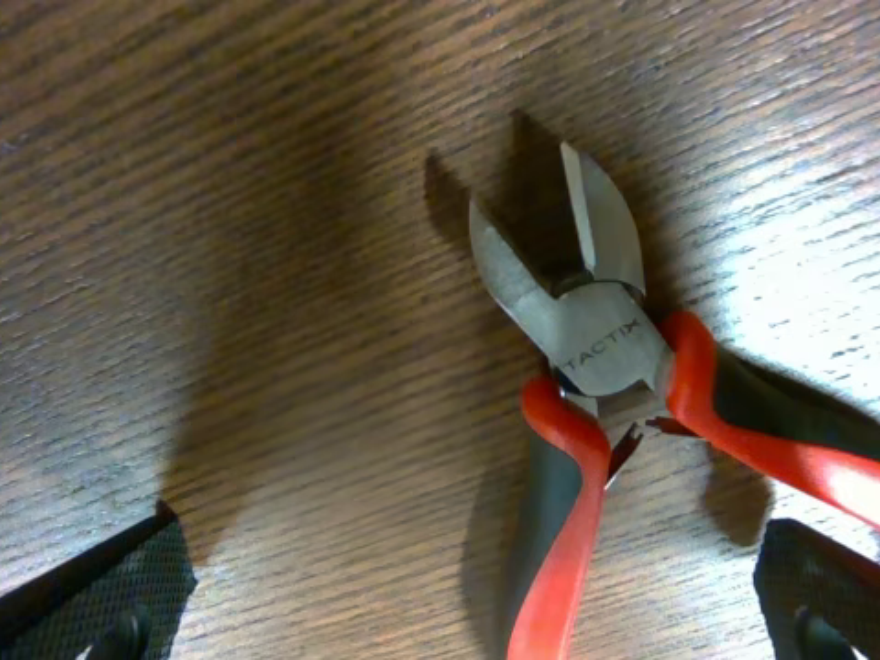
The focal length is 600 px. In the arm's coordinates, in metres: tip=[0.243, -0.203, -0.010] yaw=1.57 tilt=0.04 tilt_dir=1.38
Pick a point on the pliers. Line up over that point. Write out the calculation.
Pliers: pixel (803, 440)
Going straight down, the gripper lands at: (464, 535)
Gap right in the picture ≈ 0.044 m
Gap up in the picture ≈ 0.026 m
Picture right, in the arm's axes = (cos(yaw), sin(yaw)) = (cos(1.57), sin(1.57)) = (0.001, 1.000)
Picture up, in the arm's axes = (-sin(yaw), cos(yaw)) = (-1.000, 0.001)
Move = gap right × picture right + gap up × picture up = 0.044 × (0.001, 1.000) + 0.026 × (-1.000, 0.001) = (-0.026, 0.044) m
Goal = tip + move = (0.243, -0.203) + (-0.026, 0.044) = (0.217, -0.159) m
Length of the move = √((-0.026)² + 0.044²) = 0.051 m
Already lined up (within 0.02 m)? 0.051 ≥ 0.02, so no
